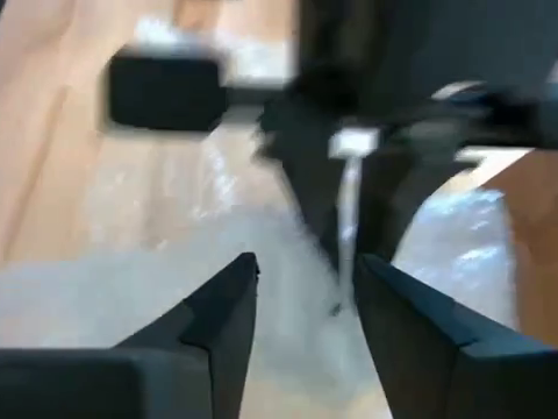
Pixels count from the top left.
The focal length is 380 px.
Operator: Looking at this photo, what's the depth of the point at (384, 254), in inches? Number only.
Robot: 6.2
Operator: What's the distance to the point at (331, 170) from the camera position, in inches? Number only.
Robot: 5.8
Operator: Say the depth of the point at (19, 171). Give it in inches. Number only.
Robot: 10.2
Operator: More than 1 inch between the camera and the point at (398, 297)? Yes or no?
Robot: yes
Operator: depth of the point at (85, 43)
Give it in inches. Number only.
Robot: 12.1
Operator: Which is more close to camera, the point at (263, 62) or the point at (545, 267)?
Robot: point at (545, 267)
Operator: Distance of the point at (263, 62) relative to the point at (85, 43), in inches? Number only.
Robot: 5.8
